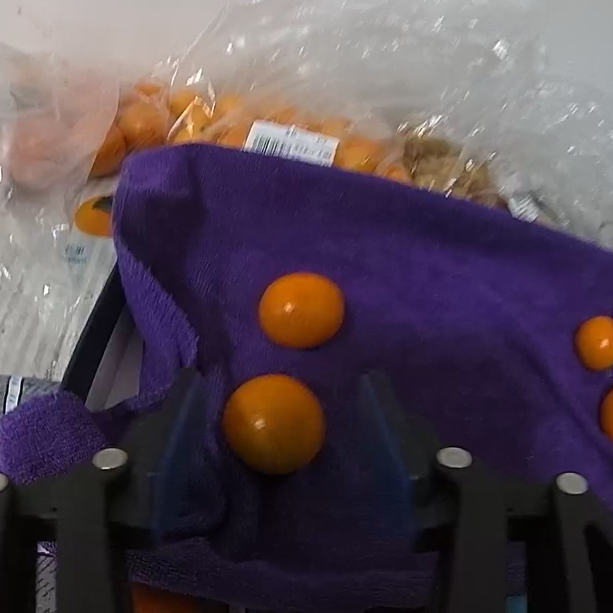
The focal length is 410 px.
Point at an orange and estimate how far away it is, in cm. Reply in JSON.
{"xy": [273, 423], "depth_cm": 12.6}
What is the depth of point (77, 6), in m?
0.26
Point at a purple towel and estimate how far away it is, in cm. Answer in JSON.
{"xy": [435, 270], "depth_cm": 23.1}
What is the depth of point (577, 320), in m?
0.22
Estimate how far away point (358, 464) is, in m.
0.14
